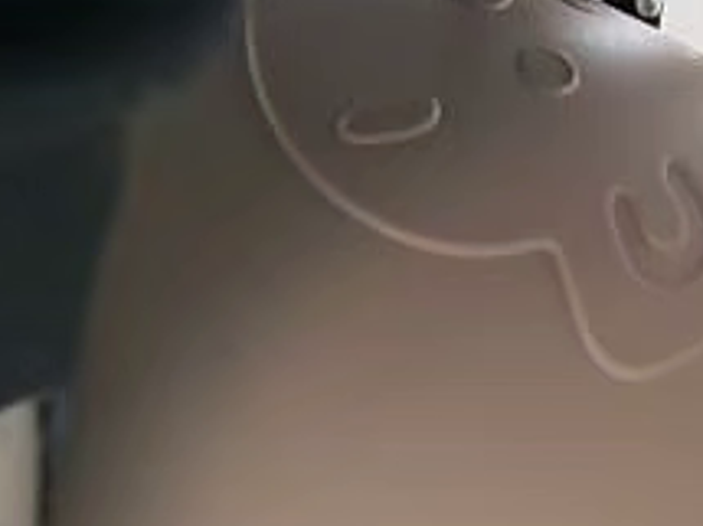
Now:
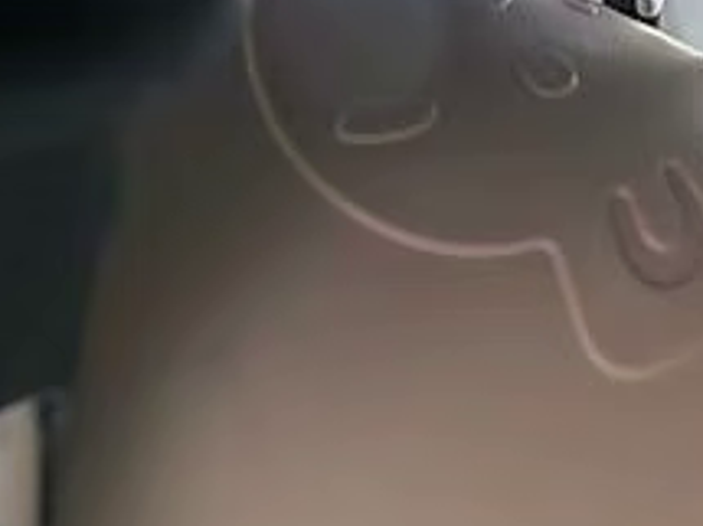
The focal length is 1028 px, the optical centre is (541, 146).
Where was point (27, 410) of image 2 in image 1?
on the gripper
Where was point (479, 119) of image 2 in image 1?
moved
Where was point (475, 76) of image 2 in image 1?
moved
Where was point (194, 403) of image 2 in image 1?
moved
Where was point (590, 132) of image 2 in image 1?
moved
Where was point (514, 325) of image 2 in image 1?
moved
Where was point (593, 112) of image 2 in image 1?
moved
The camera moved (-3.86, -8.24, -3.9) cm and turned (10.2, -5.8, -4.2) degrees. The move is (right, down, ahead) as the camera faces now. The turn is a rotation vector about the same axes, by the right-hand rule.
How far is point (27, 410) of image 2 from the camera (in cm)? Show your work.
In image 1: it moves with the camera, so can't triangulate
Depth by eye ≈ 6.5 cm
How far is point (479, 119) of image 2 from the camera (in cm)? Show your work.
In image 1: it moved, so can't triangulate
Depth by eye ≈ 9.2 cm
